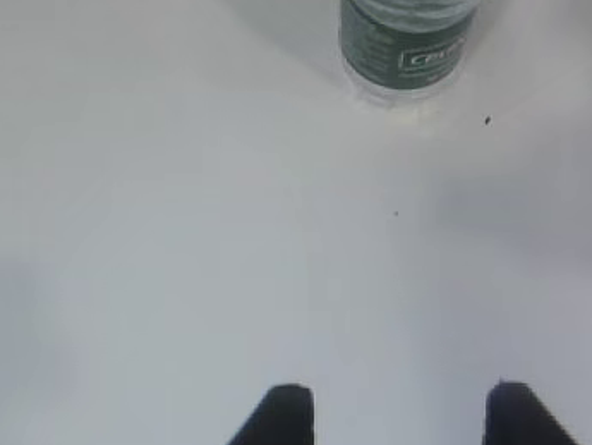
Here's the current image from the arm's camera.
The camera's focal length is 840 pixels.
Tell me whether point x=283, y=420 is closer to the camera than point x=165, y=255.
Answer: yes
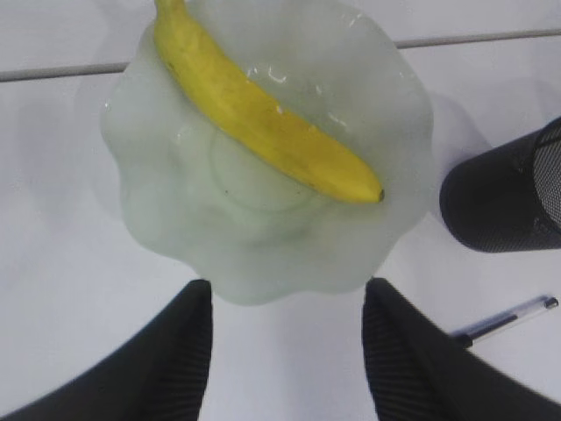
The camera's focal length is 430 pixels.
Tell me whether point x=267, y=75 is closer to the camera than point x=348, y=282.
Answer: no
